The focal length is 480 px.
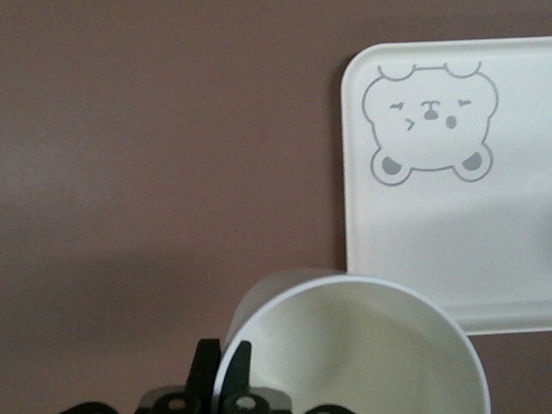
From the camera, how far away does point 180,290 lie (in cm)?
36.6

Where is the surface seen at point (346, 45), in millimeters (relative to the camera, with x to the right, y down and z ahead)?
(53, -120, 357)

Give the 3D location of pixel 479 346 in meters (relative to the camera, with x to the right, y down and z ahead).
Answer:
(0.161, 0.110, 0.383)

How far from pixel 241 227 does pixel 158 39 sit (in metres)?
0.154

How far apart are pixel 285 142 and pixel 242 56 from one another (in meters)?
0.071

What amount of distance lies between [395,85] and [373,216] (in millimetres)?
99

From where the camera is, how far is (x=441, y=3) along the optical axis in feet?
1.176

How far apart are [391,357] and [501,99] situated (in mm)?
251

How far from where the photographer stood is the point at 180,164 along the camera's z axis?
0.358m

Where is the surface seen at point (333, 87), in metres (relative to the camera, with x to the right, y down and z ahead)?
(0.043, -0.090, 0.359)

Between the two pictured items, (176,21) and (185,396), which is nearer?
(185,396)

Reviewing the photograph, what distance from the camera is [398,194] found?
36.6 cm

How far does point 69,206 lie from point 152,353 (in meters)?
0.132

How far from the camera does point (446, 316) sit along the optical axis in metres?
0.154

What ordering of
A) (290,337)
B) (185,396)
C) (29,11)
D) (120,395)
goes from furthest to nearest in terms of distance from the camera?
(120,395), (29,11), (290,337), (185,396)

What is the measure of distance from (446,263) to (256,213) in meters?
0.151

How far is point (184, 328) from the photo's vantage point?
36.9cm

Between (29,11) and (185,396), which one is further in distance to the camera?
(29,11)

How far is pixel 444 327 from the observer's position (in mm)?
159

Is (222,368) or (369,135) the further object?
(369,135)

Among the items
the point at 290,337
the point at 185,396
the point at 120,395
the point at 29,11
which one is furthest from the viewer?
the point at 120,395

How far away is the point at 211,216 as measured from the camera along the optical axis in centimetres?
36.2

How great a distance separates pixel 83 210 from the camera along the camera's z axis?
0.356 meters
